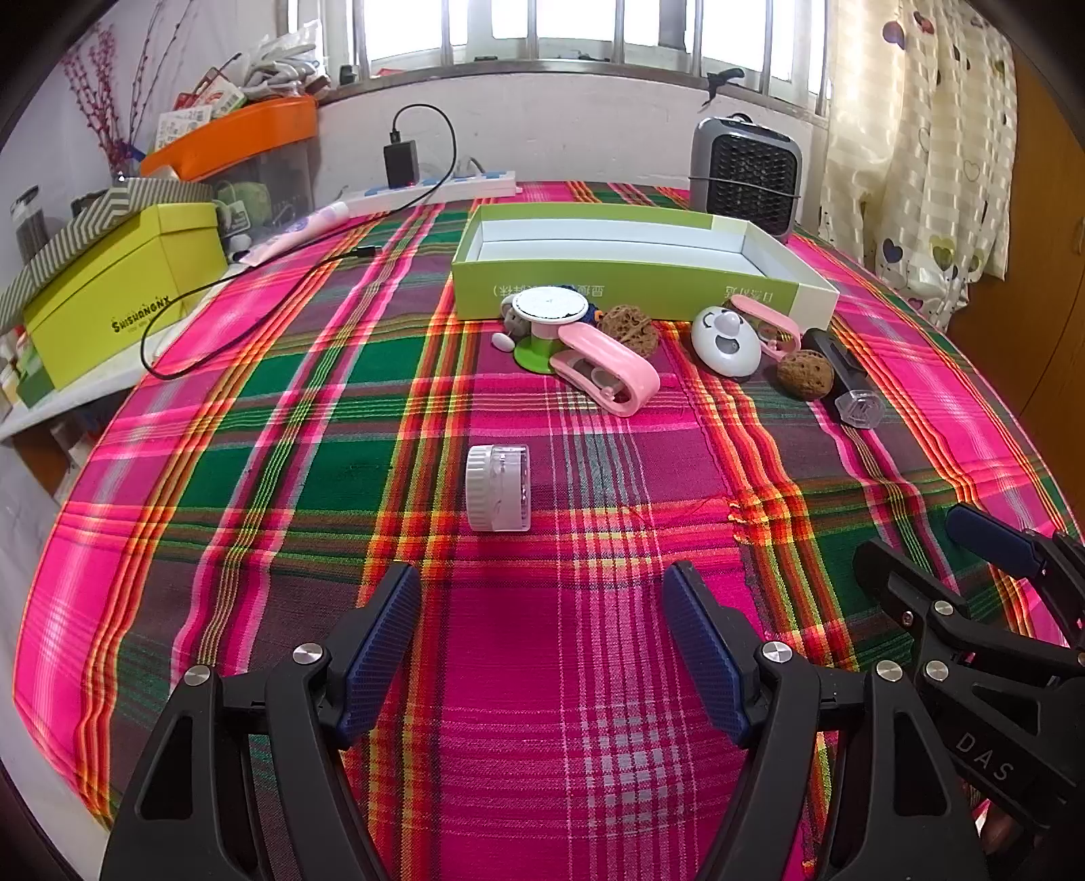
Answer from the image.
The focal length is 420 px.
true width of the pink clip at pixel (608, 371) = 1 in
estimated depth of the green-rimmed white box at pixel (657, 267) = 8 in
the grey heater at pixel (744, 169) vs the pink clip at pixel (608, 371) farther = the grey heater
